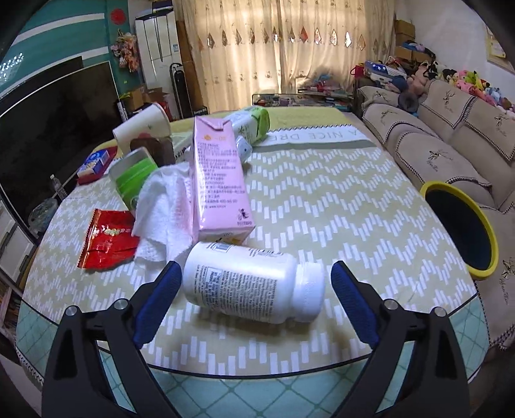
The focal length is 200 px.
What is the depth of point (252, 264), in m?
0.113
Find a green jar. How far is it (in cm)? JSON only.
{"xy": [131, 179], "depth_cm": 15.9}
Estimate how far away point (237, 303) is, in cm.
10.5
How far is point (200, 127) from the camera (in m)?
0.172
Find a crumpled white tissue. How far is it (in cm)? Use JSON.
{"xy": [161, 205], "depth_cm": 15.7}
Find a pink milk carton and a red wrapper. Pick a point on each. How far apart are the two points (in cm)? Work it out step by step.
Pink milk carton: pixel (218, 179), depth ~ 14.7 cm
Red wrapper: pixel (107, 238), depth ~ 17.9 cm
Offset in the image plane ~ 15.2 cm
Depth offset = 17.9 - 14.7 = 3.2 cm
Total distance = sqrt(offset in the image plane**2 + depth offset**2) = sqrt(15.2**2 + 3.2**2) = 15.5 cm
